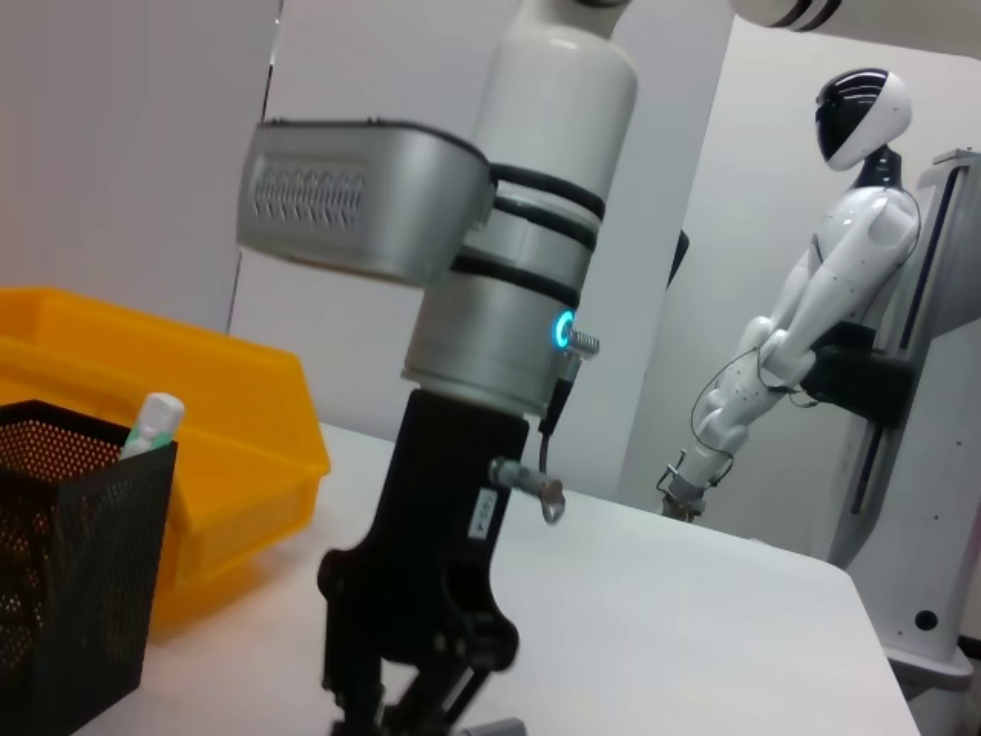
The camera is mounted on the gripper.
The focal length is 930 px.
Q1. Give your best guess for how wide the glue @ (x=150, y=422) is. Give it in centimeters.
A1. 1.5 centimeters

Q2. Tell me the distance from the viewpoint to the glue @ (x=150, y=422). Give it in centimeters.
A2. 36.3 centimeters

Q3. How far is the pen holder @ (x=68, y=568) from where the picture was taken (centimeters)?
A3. 33.1 centimeters

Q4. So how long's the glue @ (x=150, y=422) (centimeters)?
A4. 2.4 centimeters

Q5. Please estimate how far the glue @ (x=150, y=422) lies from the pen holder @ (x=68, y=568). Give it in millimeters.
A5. 62 millimeters

